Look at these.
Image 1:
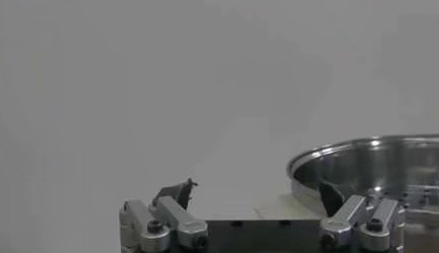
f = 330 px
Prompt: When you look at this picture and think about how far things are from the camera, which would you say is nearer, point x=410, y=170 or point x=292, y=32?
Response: point x=410, y=170

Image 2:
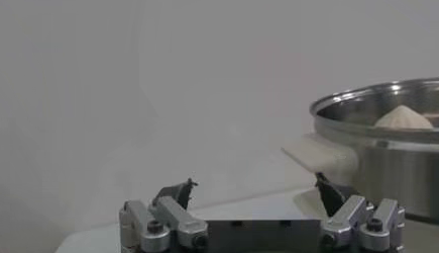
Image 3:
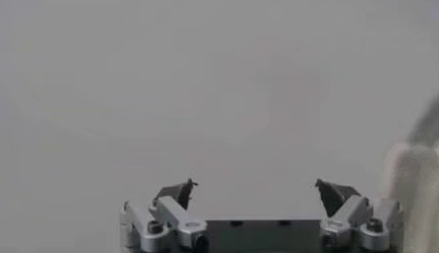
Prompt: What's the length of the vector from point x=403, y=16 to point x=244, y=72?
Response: 279 mm

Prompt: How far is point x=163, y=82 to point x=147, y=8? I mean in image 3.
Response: 121 mm

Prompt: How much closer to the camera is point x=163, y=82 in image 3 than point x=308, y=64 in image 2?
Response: 128 mm

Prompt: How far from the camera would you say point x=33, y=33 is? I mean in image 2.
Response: 607 mm

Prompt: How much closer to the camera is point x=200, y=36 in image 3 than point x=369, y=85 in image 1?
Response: 146 mm

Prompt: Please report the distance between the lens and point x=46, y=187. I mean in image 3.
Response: 539 mm

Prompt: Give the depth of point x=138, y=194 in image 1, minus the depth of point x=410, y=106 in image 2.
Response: 225 mm

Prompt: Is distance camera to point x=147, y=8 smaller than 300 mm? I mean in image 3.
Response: no

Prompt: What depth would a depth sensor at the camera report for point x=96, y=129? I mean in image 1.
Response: 639 mm

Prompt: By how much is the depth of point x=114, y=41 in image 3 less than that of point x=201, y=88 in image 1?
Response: 112 mm

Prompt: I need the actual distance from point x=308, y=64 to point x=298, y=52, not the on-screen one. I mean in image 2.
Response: 31 mm

